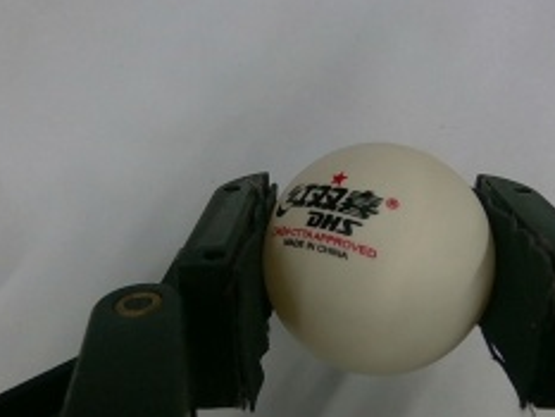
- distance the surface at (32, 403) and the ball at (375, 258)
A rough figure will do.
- roughly 5 cm
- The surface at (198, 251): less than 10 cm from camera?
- yes
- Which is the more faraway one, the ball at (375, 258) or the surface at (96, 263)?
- the surface at (96, 263)
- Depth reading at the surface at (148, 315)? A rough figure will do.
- roughly 7 cm
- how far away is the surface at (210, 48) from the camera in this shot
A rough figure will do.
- roughly 18 cm
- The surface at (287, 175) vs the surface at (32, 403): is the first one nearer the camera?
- no
